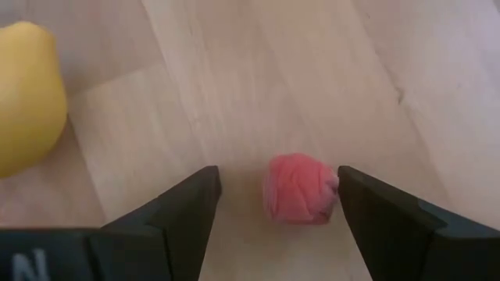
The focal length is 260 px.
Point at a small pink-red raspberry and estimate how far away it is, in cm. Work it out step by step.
Location: (301, 188)
Opposite edges: (262, 186), (337, 191)
Apparent size = √((337 - 262)² + (191 - 186)²) = 75 px
Physical size ≈ 3.0 cm
Depth = focal length × physical size / apparent size = 260 × 3.0 / 75 = 10.4 cm
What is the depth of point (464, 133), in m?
0.128
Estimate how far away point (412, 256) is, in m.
0.065
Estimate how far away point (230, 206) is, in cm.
11.5
